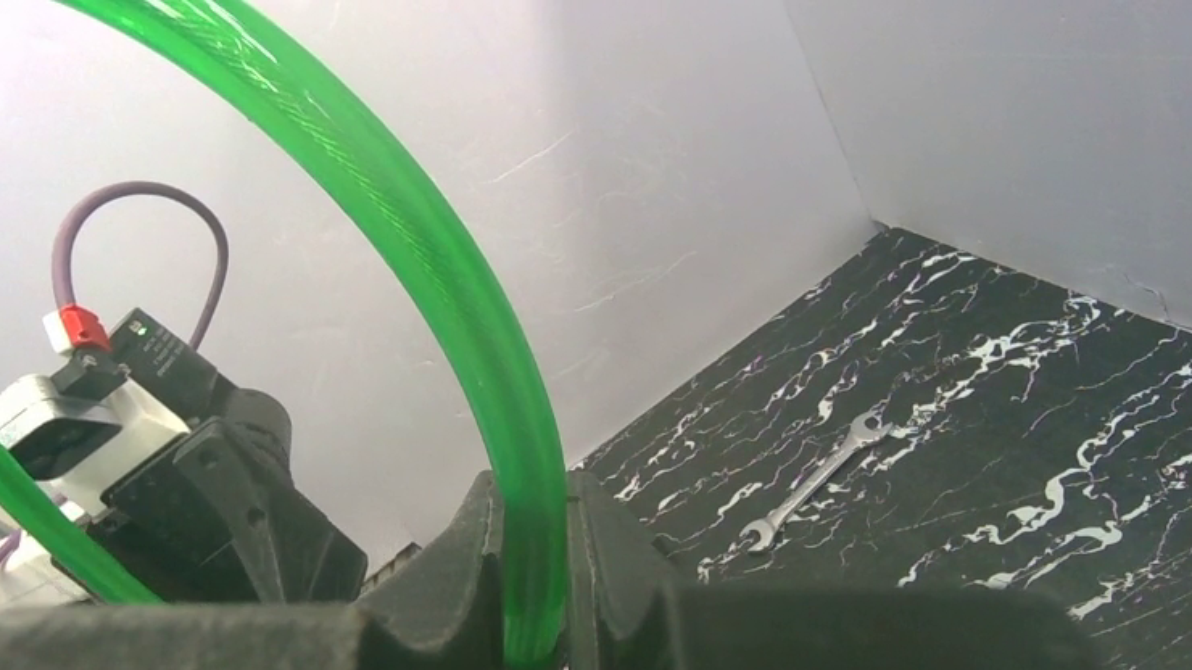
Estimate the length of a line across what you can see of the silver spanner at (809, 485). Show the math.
Actual size ≈ 16.3 cm
Endpoints: (757, 536), (879, 419)
Size in pixels = √((879 − 757)² + (536 − 419)²) = 169 px
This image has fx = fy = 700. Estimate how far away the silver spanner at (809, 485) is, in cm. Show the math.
Distance from the camera = focal length × actual size / size in pixels = 700 × 16.3 / 169 = 67.5 cm
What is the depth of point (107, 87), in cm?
62.6
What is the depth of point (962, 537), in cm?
54.1
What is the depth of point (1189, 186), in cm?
47.9
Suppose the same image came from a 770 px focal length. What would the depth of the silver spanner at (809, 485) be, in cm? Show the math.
Distance from the camera = focal length × actual size / size in pixels = 770 × 16.3 / 169 = 74.3 cm
